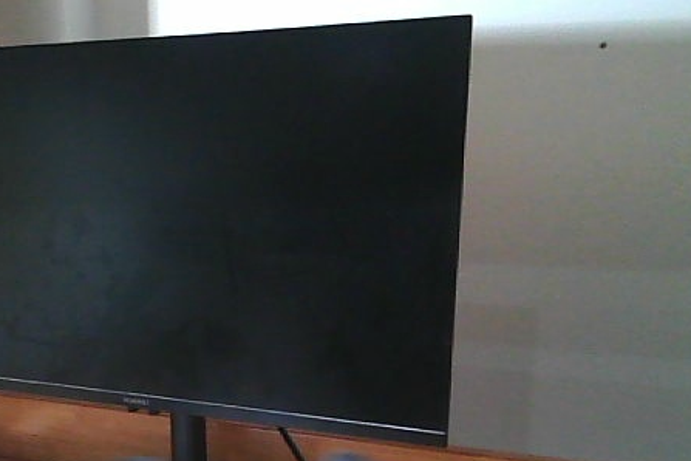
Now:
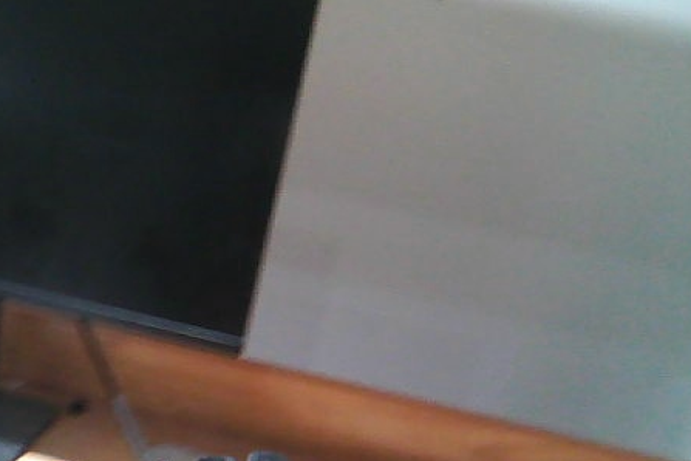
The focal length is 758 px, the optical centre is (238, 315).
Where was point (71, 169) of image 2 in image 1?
[253, 287]
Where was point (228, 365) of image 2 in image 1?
[435, 457]
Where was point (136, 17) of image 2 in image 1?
[295, 139]
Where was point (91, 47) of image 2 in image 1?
[258, 173]
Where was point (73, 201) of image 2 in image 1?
[259, 316]
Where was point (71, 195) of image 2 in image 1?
[256, 311]
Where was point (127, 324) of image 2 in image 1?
[325, 427]
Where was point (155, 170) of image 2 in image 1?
[332, 275]
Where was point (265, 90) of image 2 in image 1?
[429, 180]
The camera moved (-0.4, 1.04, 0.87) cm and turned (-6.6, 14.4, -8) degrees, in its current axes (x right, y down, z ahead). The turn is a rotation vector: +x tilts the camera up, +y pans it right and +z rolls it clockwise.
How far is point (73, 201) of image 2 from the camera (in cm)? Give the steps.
In image 1: (259, 316)
Lens distortion: small
Corrected for the turn = (259, 316) rotated by (6.6, -14.4, 8) degrees = (71, 216)
Disparity in y = 216 − 201 = 15 px
Pixels from centre = 216 − 315 = -99 px
Depth = (focal length × move down − pixels from centre × move ahead) ÷ disparity = (758 × 1.04 − (-99) × 0.87) ÷ 15 = (788.32 − (-86.13)) ÷ 15 = 874.45 ÷ 15 = 58.3 cm
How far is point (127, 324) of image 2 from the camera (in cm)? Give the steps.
In image 1: (325, 427)
Lens distortion: small
Corrected for the turn = (325, 427) rotated by (6.6, -14.4, 8) degrees = (124, 337)
Disparity in y = 337 − 324 = 13 px
Pixels from centre = 337 − 315 = 22 px
Depth = (focal length × move down − pixels from centre × move ahead) ÷ disparity = (758 × 1.04 − 22 × 0.87) ÷ 13 = (788.32 − 19.14) ÷ 13 = 769.18 ÷ 13 = 59.2 cm
